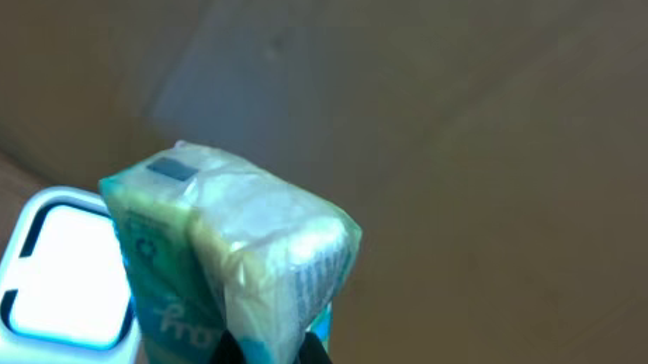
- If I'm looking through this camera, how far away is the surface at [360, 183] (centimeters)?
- 29.8 centimeters
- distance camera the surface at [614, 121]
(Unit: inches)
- 9.2 inches
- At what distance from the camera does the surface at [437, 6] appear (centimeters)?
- 22.5 centimeters
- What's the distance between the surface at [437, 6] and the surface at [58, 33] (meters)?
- 0.241 meters
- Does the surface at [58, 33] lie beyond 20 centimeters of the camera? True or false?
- true
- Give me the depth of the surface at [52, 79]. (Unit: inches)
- 12.4 inches
